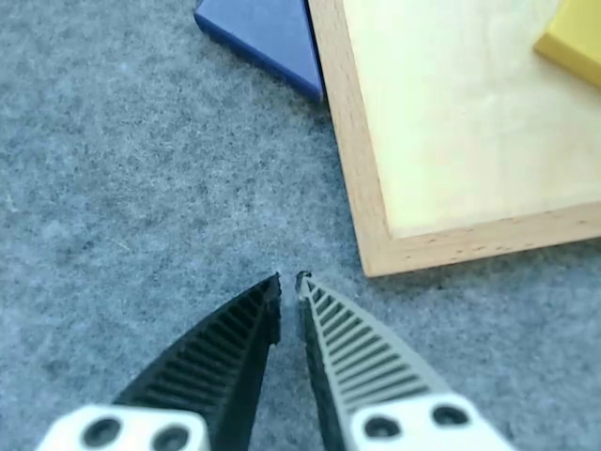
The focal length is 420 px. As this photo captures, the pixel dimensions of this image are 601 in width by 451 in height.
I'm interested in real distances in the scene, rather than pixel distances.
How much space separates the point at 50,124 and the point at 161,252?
5.8 centimetres

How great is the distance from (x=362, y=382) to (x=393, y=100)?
86 millimetres

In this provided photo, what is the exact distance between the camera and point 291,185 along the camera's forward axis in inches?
5.27

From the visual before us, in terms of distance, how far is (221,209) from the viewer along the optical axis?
136mm

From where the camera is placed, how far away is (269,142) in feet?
0.443

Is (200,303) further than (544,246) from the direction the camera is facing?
Yes

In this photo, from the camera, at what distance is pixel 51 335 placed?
14.0 cm

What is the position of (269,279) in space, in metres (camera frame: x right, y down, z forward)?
(-0.009, 0.015, 0.122)

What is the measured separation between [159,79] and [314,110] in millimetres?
52

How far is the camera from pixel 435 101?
5.09 inches

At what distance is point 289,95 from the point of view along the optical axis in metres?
0.135

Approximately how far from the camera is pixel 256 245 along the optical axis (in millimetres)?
134

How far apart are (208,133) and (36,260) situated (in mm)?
71

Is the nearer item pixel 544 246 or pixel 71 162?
pixel 544 246

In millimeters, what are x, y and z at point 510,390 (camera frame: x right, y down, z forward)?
(61, 48, 123)

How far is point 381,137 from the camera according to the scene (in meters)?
0.131

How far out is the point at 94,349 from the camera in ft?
0.453

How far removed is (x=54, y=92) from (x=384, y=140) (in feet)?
0.363

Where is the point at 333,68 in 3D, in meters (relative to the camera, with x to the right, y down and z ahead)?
(0.010, -0.046, 0.124)

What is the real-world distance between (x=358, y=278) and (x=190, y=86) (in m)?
0.082
